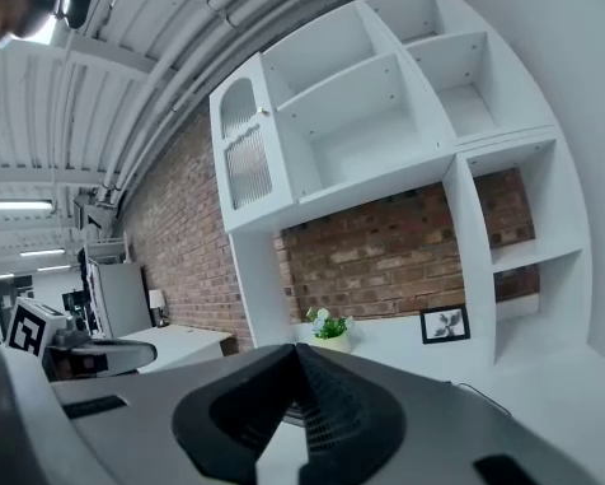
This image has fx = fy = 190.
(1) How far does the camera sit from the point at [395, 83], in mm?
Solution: 469 mm.
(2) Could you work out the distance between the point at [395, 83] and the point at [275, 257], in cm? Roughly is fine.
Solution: 79 cm.
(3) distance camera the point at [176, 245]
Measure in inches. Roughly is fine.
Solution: 57 in.
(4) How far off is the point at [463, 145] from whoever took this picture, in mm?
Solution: 323 mm.
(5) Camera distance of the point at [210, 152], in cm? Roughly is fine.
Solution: 122 cm.
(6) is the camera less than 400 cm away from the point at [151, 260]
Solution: Yes.
